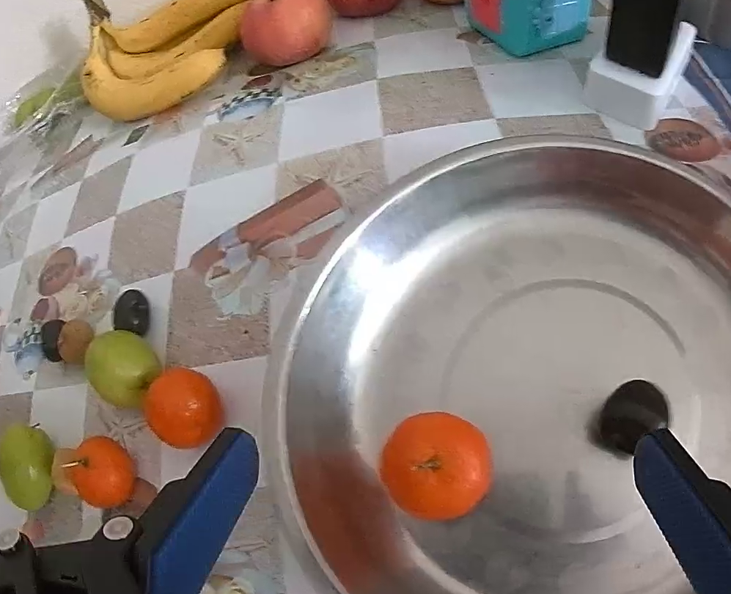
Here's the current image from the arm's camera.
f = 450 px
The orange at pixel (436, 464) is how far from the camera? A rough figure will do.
139 mm.
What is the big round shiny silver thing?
a metal tray
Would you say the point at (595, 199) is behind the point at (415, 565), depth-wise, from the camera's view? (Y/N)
Y.
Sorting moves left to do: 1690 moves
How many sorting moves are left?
There are 1690 moves left to do.
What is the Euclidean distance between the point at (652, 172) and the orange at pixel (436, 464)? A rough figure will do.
159 mm.
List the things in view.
bananas, apples, oranges, green fruits, small dark items, metal tray, teal box, black-and-white object, checked tablecloth
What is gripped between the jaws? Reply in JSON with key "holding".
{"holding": null}
